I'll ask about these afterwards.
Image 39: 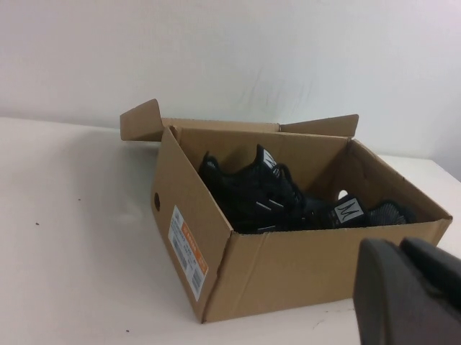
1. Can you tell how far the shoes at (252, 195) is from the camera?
56.5 cm
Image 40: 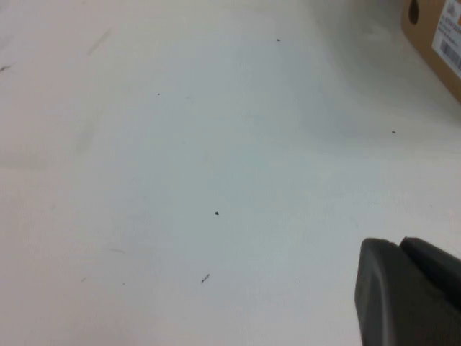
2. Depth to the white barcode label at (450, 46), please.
39.8 cm
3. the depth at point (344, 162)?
32.9 cm
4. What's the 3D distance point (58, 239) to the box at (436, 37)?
38.1 cm
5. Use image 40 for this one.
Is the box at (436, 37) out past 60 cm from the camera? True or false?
false
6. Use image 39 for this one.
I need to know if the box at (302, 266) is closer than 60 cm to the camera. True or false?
true
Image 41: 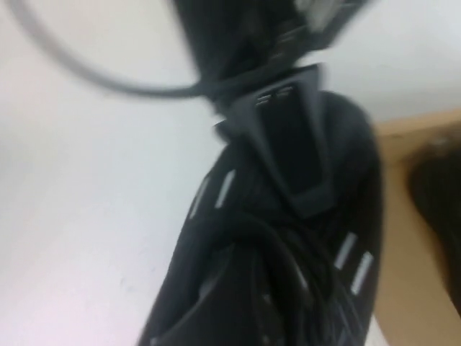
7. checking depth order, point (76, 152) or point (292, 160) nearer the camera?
point (292, 160)
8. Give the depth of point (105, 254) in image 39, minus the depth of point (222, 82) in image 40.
10.0 cm
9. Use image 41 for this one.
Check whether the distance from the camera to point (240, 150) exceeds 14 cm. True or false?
true
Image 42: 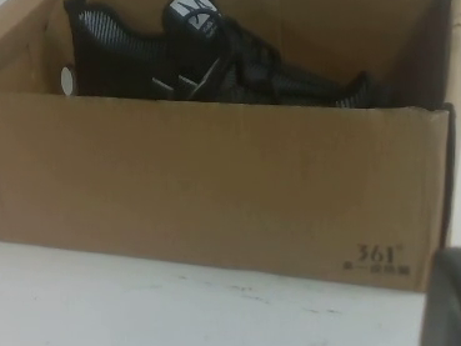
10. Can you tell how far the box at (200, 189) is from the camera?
44.2 cm
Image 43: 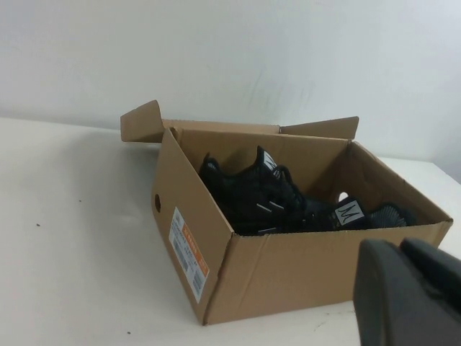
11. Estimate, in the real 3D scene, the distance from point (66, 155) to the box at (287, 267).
39.8 cm
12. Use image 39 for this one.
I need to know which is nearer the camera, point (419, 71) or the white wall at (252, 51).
the white wall at (252, 51)
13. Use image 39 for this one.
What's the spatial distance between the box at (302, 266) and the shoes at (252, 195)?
13.1 cm
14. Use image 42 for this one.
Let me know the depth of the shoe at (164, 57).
55.8 cm
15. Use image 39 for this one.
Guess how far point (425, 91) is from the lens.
94.4 cm
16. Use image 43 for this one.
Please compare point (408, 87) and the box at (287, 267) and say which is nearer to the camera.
the box at (287, 267)
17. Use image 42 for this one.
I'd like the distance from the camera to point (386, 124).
38.1 cm
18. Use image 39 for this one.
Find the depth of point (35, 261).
47.3 cm
